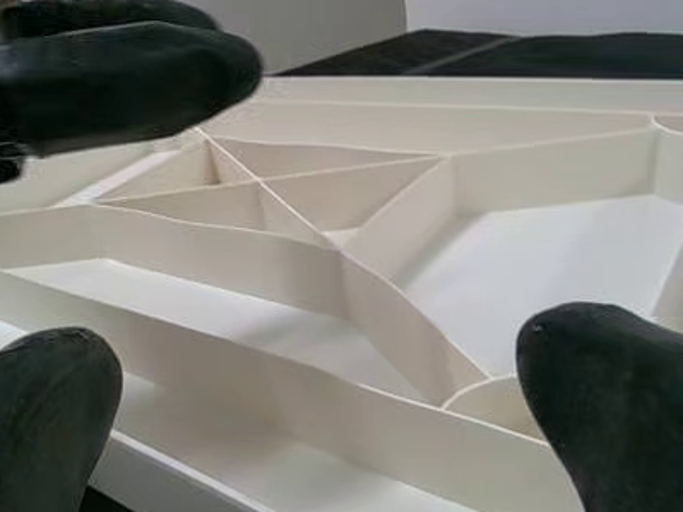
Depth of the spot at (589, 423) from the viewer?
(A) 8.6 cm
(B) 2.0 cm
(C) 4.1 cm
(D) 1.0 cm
(A)
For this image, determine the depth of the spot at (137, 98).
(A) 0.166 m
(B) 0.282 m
(A)
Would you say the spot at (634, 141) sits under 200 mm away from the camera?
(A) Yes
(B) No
(B)
